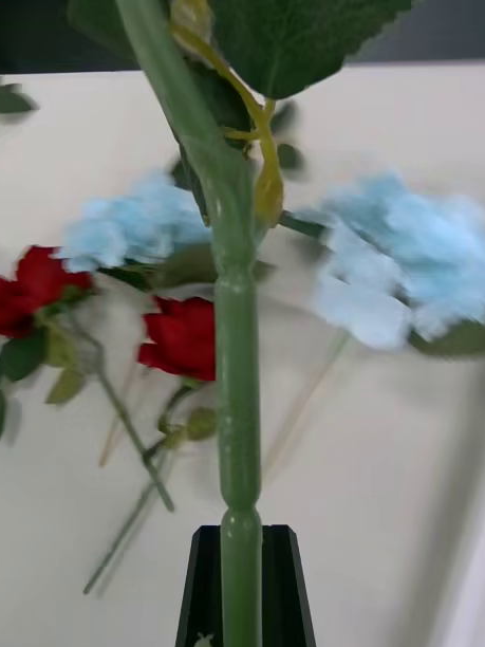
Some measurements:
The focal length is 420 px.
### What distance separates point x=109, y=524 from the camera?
16.1 inches

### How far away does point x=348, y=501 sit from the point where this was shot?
13.3 inches

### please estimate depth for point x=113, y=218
14.1 inches

